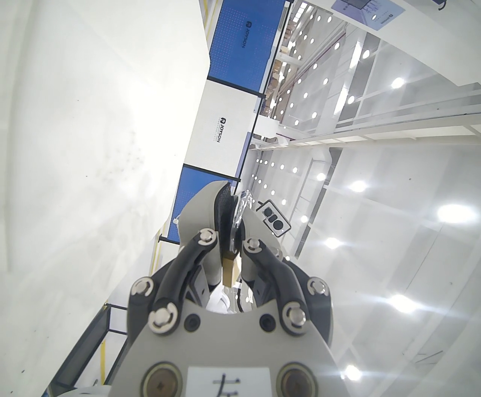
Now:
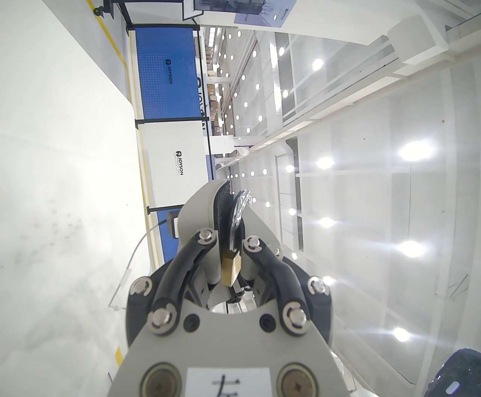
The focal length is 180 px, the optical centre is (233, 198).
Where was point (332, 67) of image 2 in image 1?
[410, 92]
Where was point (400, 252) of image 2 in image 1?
[389, 301]
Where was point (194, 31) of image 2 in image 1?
[287, 2]
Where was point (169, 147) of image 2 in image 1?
[217, 111]
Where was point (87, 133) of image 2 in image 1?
[172, 78]
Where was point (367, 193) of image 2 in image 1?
[386, 232]
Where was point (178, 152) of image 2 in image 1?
[222, 119]
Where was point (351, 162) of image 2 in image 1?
[385, 197]
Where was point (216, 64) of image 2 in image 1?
[293, 42]
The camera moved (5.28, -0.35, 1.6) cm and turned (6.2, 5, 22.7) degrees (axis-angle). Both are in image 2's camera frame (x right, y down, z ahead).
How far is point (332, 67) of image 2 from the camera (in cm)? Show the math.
Same point in image 1: (410, 92)
Lens distortion: too large to triangulate
Depth by eye ≈ 341.8 cm
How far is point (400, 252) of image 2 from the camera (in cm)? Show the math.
Same point in image 1: (389, 301)
Lens distortion: too large to triangulate
Depth by eye ≈ 295.3 cm
